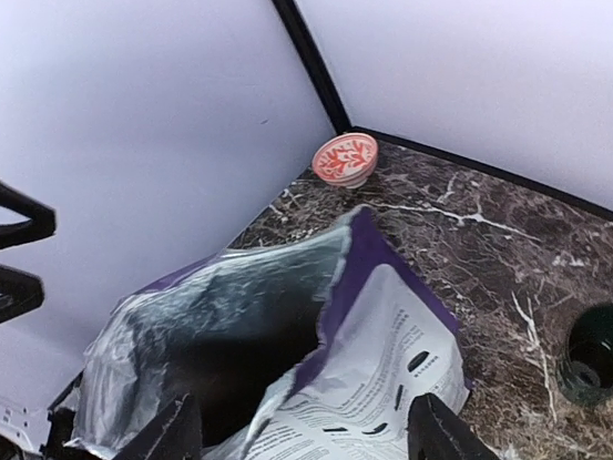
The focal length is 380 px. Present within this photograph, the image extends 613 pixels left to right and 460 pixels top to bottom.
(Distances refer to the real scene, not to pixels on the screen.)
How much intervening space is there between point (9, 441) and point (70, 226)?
0.50 m

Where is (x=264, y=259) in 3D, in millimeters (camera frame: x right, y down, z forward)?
(-23, 17, 211)

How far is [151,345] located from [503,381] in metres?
0.36

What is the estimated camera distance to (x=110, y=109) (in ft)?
1.69

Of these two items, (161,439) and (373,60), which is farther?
(373,60)

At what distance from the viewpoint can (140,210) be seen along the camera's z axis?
1.994 ft

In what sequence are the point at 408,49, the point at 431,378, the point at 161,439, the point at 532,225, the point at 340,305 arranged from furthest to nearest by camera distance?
the point at 408,49 > the point at 532,225 > the point at 431,378 > the point at 340,305 > the point at 161,439

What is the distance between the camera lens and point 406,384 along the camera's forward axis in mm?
232

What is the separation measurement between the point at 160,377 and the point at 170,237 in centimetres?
48.0

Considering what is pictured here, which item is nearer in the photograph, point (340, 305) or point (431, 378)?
point (340, 305)

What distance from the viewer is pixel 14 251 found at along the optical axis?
0.48 meters

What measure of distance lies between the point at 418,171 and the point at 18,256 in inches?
26.76

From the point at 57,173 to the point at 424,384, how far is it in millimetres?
562

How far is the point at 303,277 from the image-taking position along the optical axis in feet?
0.69

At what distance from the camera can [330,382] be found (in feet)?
0.62

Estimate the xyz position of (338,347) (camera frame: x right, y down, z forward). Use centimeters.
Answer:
(1.6, 6.0, 18.7)

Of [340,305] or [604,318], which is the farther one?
[604,318]

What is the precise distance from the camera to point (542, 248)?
43.8 centimetres

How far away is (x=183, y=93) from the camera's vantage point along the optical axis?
58.4 centimetres

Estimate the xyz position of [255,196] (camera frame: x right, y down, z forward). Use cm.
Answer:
(-10.2, -6.6, 75.6)

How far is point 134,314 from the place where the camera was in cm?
20.2

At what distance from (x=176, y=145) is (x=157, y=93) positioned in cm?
9.6

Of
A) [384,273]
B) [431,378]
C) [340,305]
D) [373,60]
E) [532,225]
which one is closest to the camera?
[340,305]
